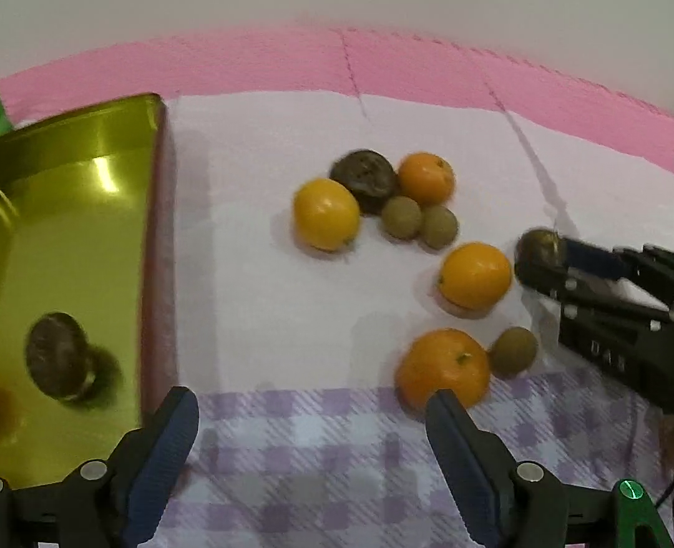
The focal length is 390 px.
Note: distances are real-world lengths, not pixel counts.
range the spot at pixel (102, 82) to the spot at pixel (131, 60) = 0.045 metres
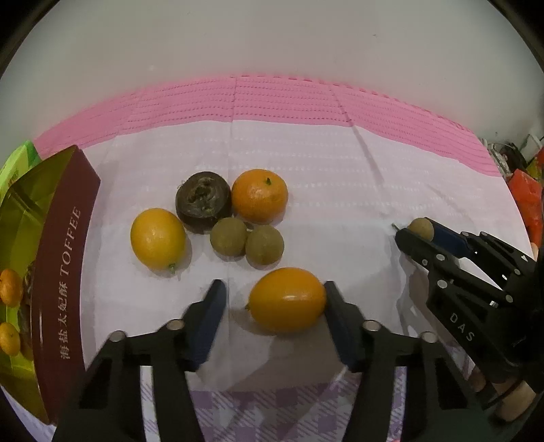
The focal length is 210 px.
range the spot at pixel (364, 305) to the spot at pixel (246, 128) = 0.200 metres
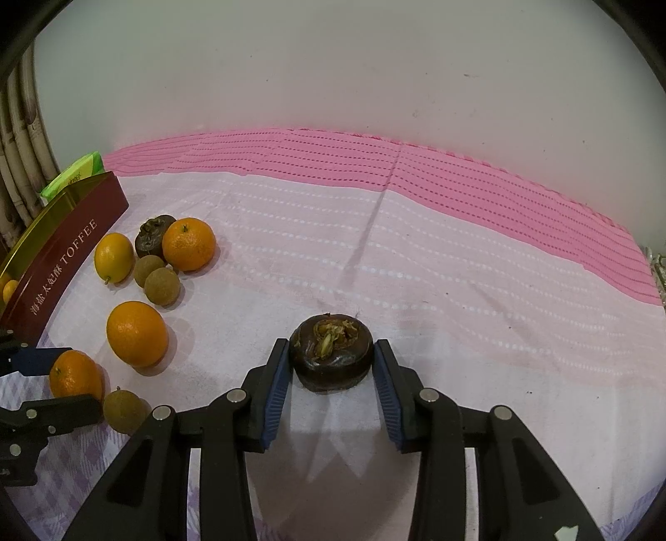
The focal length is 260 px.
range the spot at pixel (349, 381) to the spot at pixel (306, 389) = 0.022 metres
